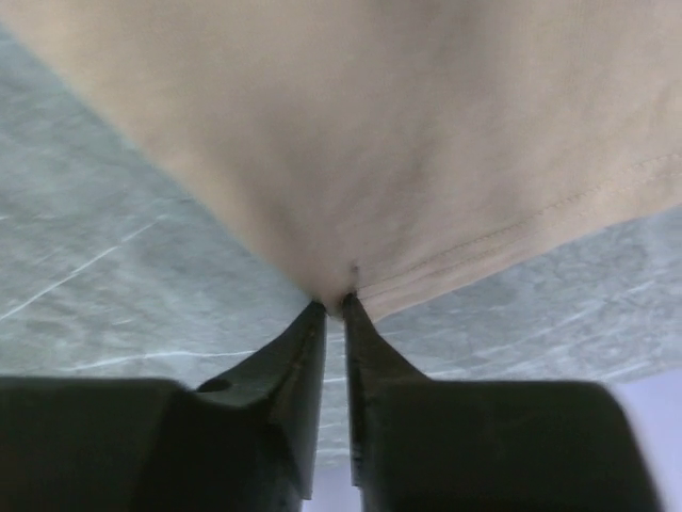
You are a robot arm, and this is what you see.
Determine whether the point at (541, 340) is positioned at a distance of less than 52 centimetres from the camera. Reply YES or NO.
YES
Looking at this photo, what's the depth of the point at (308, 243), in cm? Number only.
12.2
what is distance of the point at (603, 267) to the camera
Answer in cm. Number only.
16.2
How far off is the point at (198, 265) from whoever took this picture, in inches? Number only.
4.8
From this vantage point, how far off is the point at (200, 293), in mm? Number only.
132
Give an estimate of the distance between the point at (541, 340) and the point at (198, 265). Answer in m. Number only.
0.173
